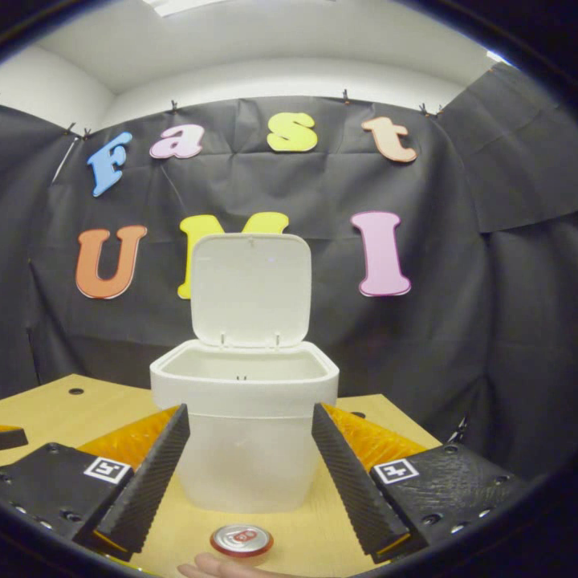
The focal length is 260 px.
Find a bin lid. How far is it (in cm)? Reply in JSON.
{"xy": [250, 266], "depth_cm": 39.9}
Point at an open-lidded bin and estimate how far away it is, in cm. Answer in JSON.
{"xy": [250, 404], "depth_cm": 22.8}
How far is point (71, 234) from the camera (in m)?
0.827
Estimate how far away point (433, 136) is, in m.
0.647
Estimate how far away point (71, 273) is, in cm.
81.0
